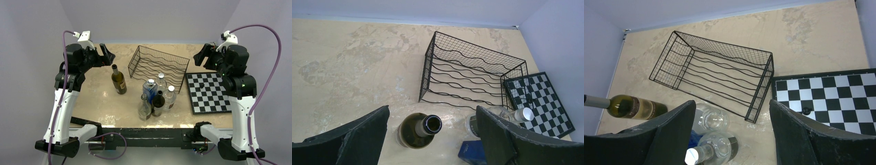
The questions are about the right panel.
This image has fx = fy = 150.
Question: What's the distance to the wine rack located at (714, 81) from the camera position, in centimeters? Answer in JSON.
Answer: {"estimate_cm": 60.6}

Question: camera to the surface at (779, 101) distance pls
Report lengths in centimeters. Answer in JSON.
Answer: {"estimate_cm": 49.3}

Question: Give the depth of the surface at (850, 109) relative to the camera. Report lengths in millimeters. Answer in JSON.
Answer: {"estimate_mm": 431}

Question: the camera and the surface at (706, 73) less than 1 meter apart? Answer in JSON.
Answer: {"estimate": true}

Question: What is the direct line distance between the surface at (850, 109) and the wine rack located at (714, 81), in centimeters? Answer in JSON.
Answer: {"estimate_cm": 45.9}

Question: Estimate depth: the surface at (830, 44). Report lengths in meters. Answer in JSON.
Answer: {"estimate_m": 0.519}

